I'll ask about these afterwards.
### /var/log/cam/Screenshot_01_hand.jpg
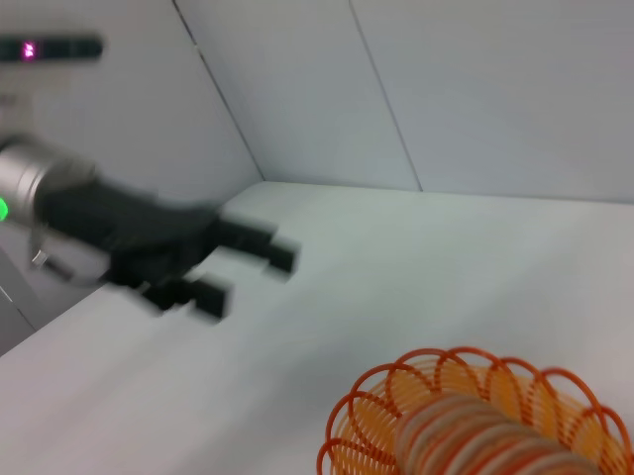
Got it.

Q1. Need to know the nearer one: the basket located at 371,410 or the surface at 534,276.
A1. basket located at 371,410

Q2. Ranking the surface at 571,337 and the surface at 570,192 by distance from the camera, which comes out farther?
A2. surface at 570,192

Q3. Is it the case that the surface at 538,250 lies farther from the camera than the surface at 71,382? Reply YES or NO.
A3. NO

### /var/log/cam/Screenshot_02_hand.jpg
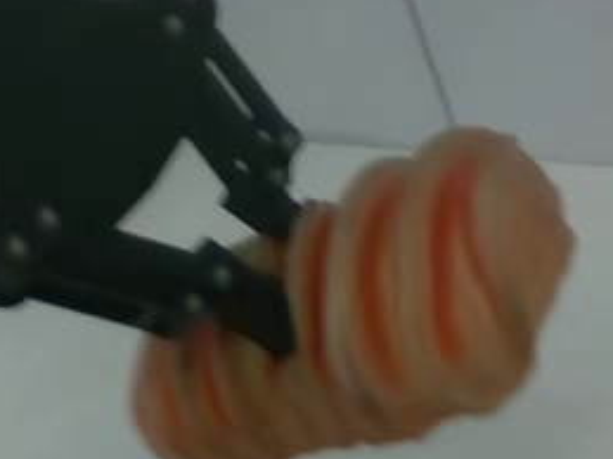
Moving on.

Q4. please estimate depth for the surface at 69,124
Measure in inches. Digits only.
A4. 11.2

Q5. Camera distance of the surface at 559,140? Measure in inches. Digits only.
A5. 25.4

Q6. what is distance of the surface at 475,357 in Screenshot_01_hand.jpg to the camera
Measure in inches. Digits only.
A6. 16.4

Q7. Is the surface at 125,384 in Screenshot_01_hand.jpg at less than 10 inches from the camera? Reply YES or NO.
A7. NO

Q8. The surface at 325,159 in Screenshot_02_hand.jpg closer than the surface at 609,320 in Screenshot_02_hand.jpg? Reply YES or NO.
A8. NO

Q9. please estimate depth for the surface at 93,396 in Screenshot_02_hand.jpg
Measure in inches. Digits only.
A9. 24.7

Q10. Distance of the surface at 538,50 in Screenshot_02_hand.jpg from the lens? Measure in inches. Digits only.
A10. 24.5

